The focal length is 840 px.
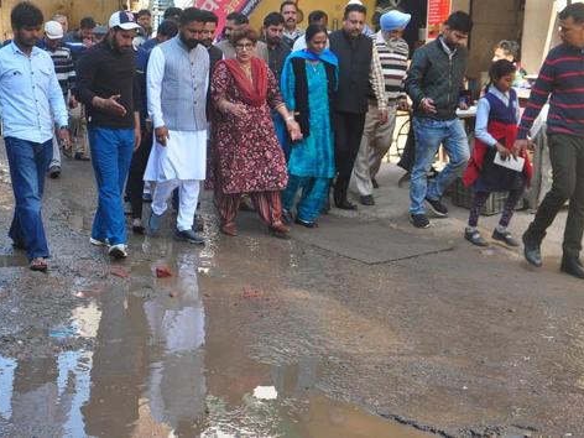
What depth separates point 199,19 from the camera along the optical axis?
643cm

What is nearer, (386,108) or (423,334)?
(423,334)

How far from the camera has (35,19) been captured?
568cm

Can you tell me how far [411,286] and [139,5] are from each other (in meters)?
14.3

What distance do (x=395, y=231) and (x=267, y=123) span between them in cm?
154

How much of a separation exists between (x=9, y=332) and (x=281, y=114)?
3202 millimetres

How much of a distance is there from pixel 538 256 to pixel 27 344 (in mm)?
3855

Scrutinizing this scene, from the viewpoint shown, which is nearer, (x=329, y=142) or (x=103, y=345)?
(x=103, y=345)

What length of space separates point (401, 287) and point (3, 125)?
3.00 meters

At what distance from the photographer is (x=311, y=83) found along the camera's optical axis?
726 cm

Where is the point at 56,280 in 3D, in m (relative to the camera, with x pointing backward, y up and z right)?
(-5.72, -0.42, -1.62)

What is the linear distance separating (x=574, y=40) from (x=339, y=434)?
11.9 feet

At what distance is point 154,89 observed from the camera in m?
6.43

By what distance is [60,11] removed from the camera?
59.7 ft

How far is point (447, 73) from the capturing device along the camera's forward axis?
7.38 m

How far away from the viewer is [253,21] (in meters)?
14.2

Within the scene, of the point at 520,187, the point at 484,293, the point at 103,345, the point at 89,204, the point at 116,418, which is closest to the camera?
the point at 116,418

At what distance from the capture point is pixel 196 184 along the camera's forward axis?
6.88 m

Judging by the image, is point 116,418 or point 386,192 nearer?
point 116,418

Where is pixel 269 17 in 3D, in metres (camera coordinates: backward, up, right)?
(-8.13, 1.96, -0.22)

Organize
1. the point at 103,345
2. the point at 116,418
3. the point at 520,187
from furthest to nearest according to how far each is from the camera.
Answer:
the point at 520,187
the point at 103,345
the point at 116,418

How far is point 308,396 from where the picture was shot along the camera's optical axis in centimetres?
400

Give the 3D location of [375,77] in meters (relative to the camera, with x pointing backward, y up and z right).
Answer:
(-7.76, 1.31, 0.77)
